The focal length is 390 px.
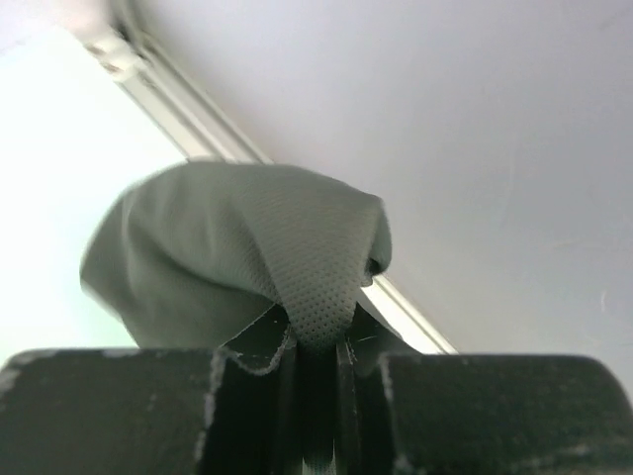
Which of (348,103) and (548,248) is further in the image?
(348,103)

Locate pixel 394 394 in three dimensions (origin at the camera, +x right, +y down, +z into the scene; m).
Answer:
(0.007, 0.014, 0.035)

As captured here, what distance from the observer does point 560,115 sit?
0.173 m

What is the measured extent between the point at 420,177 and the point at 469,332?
20.3 centimetres

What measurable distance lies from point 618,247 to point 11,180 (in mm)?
486

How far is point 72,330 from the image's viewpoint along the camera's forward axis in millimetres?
338

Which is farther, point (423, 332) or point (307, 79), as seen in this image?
point (423, 332)

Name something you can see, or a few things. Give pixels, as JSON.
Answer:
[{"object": "bunched charcoal grey t-shirt", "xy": [247, 257]}]

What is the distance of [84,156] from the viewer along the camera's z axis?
38.3 centimetres

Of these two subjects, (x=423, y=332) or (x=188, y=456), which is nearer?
(x=188, y=456)

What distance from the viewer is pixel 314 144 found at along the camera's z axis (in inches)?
13.74

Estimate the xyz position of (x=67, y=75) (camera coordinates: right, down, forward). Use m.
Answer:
(-0.268, -0.174, 0.405)

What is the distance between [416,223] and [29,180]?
36.6 centimetres

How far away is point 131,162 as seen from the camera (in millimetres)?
389

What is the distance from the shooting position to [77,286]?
349mm

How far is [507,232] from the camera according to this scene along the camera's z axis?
0.248 metres

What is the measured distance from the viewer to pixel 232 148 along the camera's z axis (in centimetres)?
43.3

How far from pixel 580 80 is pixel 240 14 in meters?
0.241
